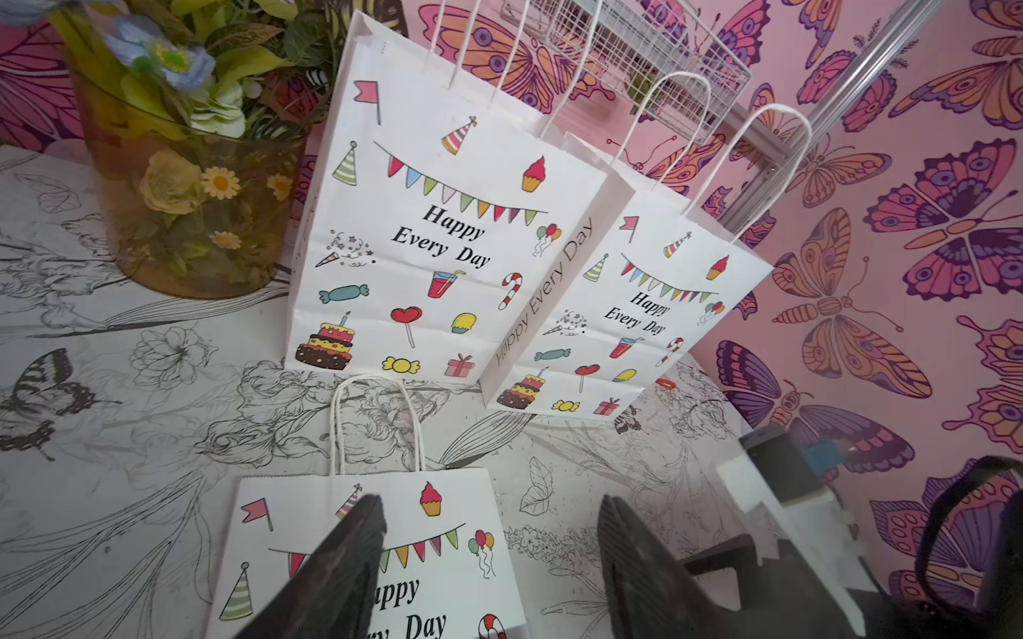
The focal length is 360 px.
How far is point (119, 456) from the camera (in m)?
0.24
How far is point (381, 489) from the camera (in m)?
0.30
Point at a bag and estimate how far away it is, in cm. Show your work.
Pixel: (442, 205)
Opposite edges: (311, 187), (559, 248)
Size in the image = sqrt((559 - 311)**2 + (248 - 187)**2) = 255 px
Actual size ~ 20.7 cm
Depth = focal length * actual size / size in the image = 360 * 20.7 / 255 = 29.2 cm
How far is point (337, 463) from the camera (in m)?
0.30
